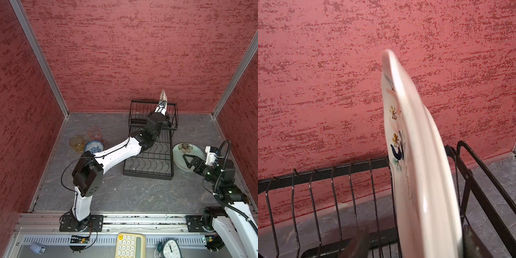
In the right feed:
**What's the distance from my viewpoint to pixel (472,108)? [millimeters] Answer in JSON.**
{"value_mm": 465}

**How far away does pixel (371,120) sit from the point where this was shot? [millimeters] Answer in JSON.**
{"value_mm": 416}

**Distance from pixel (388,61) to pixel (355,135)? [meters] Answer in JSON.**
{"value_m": 0.341}

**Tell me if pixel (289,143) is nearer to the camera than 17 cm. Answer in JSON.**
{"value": false}

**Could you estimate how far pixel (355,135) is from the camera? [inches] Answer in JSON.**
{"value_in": 16.8}

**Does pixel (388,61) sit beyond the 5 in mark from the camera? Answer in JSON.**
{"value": false}

